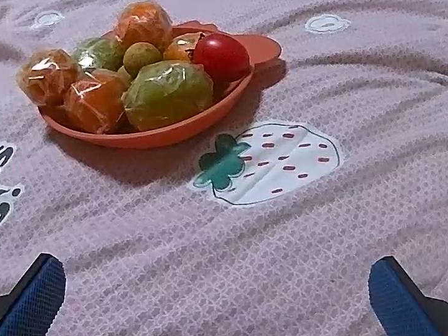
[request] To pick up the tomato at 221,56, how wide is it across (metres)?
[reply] about 0.034 m
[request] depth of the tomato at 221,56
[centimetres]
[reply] about 21.0 cm
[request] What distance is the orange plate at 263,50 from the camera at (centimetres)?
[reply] about 23.8 cm
